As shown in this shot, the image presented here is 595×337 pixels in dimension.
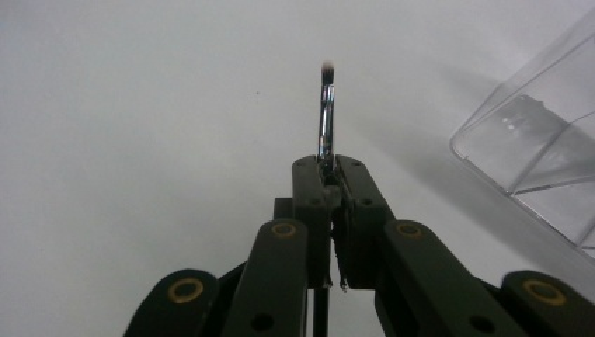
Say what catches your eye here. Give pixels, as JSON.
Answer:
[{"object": "clear box", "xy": [539, 141]}, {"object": "thin brush", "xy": [326, 117]}]

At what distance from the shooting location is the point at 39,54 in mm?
224

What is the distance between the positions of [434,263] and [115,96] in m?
0.23

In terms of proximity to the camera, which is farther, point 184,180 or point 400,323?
point 184,180

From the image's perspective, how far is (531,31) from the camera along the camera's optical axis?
0.19 metres

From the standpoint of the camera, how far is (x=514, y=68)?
189mm

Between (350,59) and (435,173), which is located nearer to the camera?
(435,173)

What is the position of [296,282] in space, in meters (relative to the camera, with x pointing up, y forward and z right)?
(-0.021, 0.056, 0.000)

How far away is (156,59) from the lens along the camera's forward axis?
214mm

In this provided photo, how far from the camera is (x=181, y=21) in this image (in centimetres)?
21.8

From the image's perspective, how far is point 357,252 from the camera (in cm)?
7.8

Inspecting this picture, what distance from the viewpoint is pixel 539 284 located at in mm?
57

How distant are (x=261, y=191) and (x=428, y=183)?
99 mm

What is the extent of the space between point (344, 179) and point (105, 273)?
172 millimetres

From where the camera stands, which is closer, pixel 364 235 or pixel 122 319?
pixel 364 235

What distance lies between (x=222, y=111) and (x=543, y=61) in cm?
20.5

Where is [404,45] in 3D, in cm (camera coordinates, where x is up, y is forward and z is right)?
(8.0, 19.8, 7.0)

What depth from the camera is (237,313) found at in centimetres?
4.9
